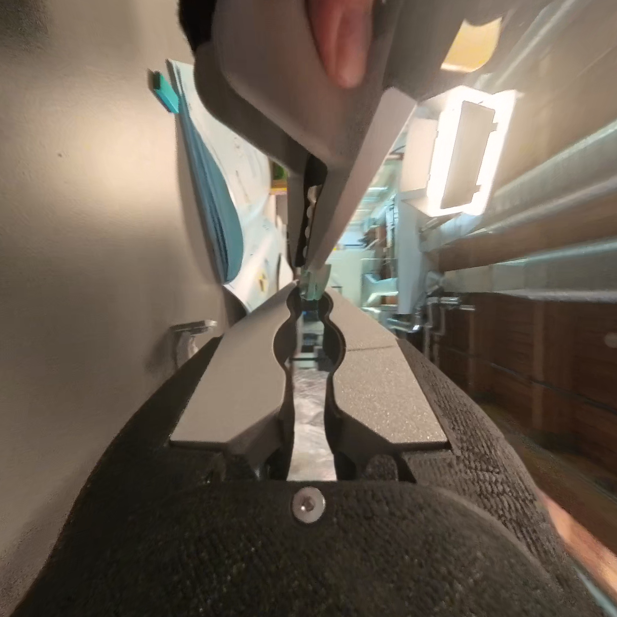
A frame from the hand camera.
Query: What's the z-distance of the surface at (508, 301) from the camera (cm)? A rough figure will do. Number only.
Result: 373
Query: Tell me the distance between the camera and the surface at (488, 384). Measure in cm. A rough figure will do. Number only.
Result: 411
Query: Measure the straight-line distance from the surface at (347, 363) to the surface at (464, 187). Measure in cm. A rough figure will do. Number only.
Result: 60
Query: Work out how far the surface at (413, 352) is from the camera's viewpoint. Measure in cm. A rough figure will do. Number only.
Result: 9
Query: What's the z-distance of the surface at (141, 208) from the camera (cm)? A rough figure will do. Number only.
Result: 11
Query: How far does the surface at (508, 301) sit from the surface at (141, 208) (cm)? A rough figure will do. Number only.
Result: 454
